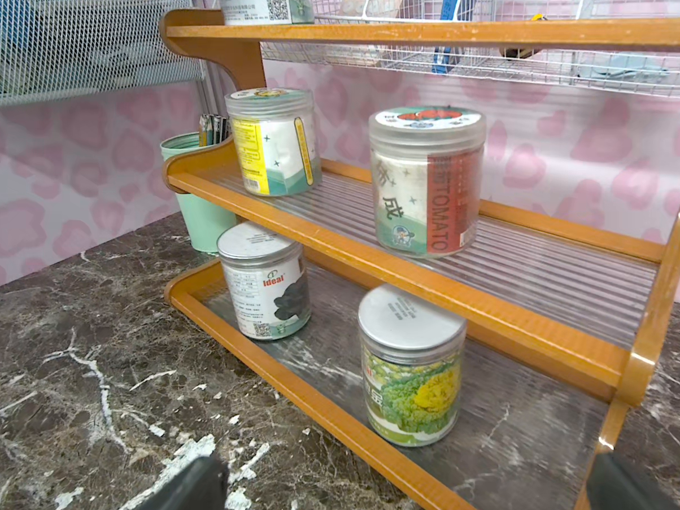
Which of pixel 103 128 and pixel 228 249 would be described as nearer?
pixel 228 249

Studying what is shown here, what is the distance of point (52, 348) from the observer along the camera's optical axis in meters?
0.499

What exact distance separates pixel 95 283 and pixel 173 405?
304 mm

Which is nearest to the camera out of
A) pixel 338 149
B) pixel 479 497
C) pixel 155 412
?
pixel 479 497

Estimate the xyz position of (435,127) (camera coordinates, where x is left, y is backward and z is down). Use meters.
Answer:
(-0.063, -0.239, -0.077)

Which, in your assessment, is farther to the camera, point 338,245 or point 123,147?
point 123,147

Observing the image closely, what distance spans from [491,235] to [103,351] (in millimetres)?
450

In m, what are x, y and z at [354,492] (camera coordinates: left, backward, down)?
(-0.013, -0.298, 0.175)

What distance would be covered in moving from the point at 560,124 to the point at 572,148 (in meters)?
0.034

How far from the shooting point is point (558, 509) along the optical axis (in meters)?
0.258

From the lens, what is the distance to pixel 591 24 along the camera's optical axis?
15.6cm

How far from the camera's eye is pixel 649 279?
8.76 inches

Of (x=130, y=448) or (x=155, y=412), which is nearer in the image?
(x=130, y=448)

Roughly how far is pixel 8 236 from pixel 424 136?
0.710 meters

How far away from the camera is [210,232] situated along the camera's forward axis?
659 millimetres

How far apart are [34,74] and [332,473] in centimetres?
60.5

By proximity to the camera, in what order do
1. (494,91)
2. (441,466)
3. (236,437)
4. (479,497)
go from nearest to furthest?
(479,497) → (441,466) → (236,437) → (494,91)

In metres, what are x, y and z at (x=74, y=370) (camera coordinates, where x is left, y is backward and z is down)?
(0.281, -0.463, 0.117)

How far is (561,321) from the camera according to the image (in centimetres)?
20.4

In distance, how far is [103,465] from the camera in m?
0.357

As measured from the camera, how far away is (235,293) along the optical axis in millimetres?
419

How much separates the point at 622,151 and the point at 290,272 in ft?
1.436

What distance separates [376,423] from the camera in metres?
0.315
